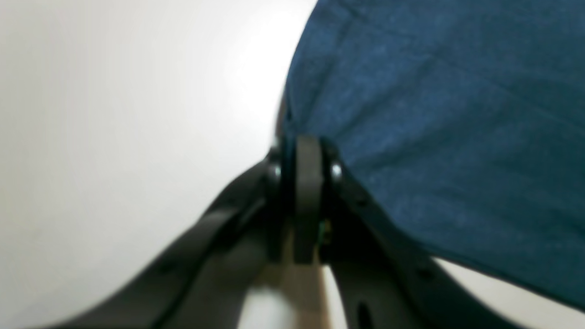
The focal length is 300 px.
Tell me: point (79, 85) or point (399, 322), which is nearer the camera?
(A) point (79, 85) (B) point (399, 322)
B
Find the depth of point (20, 128).
(A) 23.6 centimeters (B) 47.9 centimeters (C) 11.6 centimeters
C
Tell me the distance between point (79, 85) and point (540, 254).
(A) 20.5 centimeters (B) 30.5 centimeters (C) 9.3 centimeters (D) 13.8 centimeters
A
At what distance from the camera does point (230, 117) appear?
(A) 12.4 centimeters (B) 21.2 centimeters (C) 36.1 centimeters (D) 61.7 centimeters
A
depth of point (53, 273)
(A) 18.8 centimeters (B) 10.6 centimeters (C) 6.0 centimeters
B
What depth does the camera see point (42, 99) at?
(A) 11.9 centimeters (B) 6.6 centimeters
A
Measure point (42, 99) to point (20, 128), straight line. (in centimeters)
1.4 centimeters
Estimate the camera's range to point (540, 254).
(A) 3.7 centimeters (B) 6.8 centimeters (C) 12.7 centimeters
C
